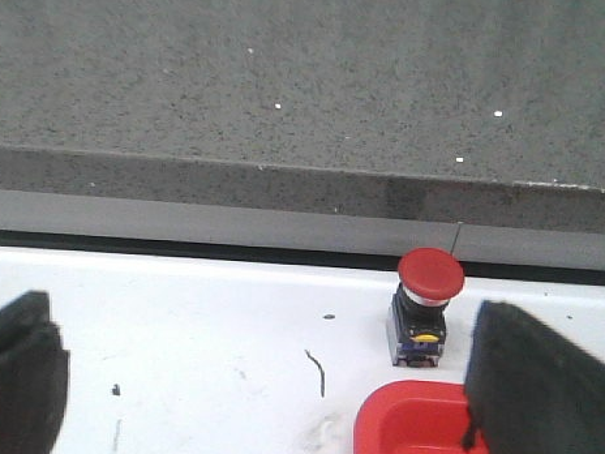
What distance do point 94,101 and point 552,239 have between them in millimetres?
344

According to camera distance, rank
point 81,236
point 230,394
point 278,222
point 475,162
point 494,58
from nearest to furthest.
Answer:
point 230,394
point 475,162
point 278,222
point 81,236
point 494,58

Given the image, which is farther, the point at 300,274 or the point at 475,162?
the point at 300,274

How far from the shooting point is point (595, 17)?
606 millimetres

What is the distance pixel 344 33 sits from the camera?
0.559 m

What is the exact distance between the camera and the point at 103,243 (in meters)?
0.490

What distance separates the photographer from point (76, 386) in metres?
0.400

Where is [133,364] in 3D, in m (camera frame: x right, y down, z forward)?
(-0.109, 0.088, 0.414)

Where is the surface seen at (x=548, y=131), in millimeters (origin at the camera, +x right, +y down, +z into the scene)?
(174, -68, 463)

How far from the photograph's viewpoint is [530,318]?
0.101 metres

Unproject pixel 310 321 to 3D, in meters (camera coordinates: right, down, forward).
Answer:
(0.006, 0.065, 0.448)

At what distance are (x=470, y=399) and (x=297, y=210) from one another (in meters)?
0.334

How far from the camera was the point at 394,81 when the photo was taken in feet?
1.647

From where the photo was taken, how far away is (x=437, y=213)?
44.1 centimetres

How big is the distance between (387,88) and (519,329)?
16.38 inches

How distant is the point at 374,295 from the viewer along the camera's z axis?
0.470 m

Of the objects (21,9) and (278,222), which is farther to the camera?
(21,9)

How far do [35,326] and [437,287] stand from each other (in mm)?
307

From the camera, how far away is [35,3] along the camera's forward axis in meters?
0.573

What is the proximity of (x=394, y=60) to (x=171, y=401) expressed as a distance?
31.7cm

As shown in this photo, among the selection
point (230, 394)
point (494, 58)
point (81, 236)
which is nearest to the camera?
point (230, 394)

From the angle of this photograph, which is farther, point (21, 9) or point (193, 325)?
point (21, 9)

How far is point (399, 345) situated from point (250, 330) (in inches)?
3.96
